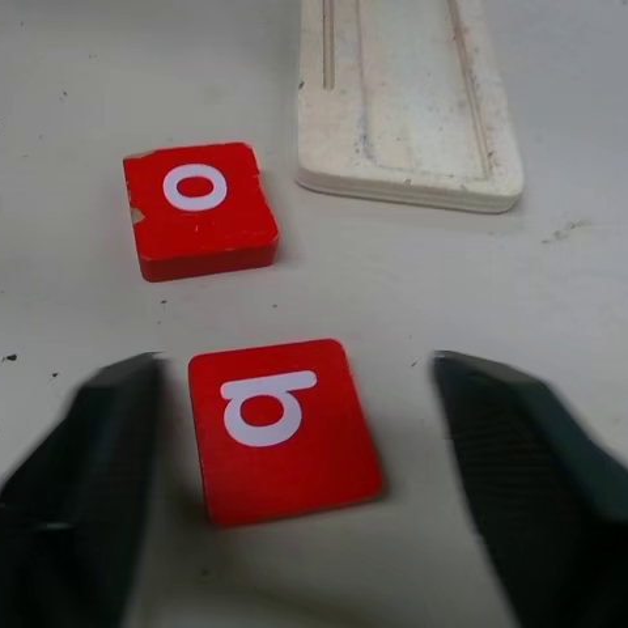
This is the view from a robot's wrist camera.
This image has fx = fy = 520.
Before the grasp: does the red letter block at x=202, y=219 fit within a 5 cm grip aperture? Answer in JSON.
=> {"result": true}
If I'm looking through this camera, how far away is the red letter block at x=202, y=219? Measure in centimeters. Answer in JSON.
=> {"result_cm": 11.0}
